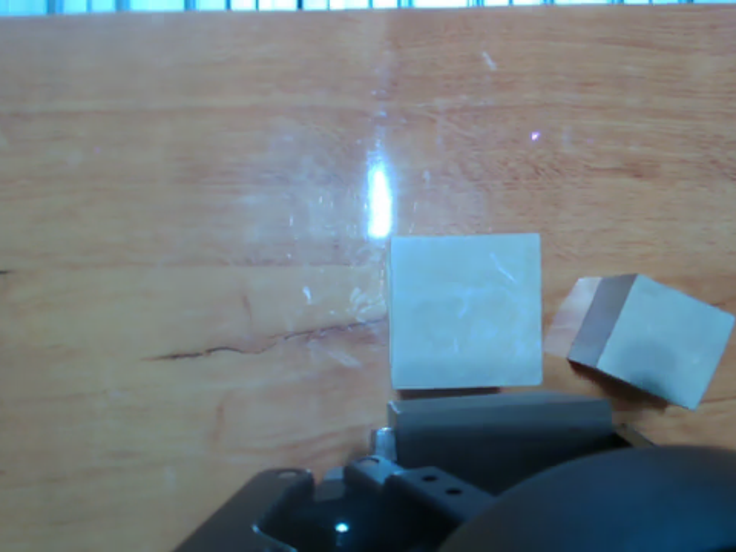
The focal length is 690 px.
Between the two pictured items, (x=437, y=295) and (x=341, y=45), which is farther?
(x=341, y=45)

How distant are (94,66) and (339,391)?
261mm

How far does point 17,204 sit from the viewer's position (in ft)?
1.48

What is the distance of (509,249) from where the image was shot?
262mm

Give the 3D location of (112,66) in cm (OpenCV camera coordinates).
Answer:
(-16.4, -13.4, 45.1)

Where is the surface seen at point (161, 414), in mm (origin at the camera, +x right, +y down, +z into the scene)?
(-131, 88, 443)

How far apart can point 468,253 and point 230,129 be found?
0.24m

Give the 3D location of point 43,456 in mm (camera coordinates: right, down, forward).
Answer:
(-205, 114, 444)

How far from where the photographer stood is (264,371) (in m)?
0.44

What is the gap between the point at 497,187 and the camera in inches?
17.39

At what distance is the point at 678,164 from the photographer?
1.440 feet

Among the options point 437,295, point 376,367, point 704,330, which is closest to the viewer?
point 437,295

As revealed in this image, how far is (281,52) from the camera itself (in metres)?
0.45

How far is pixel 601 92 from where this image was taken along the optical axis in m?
0.44

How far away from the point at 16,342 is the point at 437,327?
0.31 m

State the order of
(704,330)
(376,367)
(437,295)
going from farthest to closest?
(376,367) → (704,330) → (437,295)

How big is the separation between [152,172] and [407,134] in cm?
16.5

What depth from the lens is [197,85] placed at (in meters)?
0.45

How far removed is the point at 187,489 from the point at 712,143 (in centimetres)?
39.8

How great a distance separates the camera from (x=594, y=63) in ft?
1.45

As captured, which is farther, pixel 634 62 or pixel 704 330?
pixel 634 62

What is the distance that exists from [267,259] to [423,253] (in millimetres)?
200
